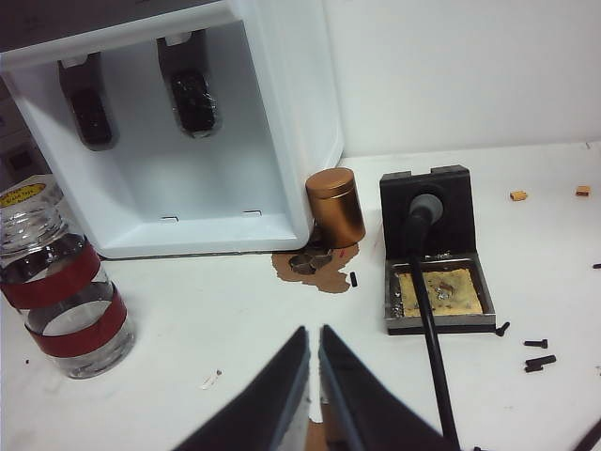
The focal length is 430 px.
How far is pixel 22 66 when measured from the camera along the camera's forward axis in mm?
349

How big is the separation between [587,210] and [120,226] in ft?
1.505

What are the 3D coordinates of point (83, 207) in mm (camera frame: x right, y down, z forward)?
(-227, -18, 438)

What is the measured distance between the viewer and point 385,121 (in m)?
0.552

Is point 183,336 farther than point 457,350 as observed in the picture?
Yes

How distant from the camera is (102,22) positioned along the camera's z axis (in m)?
0.311

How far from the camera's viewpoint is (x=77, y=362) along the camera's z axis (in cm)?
31.4

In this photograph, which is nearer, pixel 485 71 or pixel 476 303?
pixel 476 303

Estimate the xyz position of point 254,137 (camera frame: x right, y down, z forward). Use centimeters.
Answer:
(-4.6, -7.8, 38.4)

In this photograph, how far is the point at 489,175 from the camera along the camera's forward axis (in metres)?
0.465

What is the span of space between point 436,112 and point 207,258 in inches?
12.89

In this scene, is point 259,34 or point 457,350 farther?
point 259,34

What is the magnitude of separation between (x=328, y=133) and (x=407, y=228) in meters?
0.278

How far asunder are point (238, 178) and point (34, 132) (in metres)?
0.192

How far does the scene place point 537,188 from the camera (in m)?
0.420

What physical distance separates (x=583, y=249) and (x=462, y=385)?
162mm

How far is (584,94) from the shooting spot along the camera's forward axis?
46.9 centimetres

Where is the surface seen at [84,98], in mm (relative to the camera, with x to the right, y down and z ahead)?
(-189, -108, 367)

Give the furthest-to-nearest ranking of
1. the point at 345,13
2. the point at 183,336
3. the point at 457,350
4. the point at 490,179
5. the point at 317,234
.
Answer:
the point at 345,13 > the point at 490,179 > the point at 317,234 > the point at 183,336 > the point at 457,350

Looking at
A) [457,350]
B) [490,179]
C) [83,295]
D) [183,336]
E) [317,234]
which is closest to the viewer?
[457,350]

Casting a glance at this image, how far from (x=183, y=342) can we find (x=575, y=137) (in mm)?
477

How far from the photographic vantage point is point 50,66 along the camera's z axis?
38.4 cm

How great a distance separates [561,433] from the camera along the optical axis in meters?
0.216
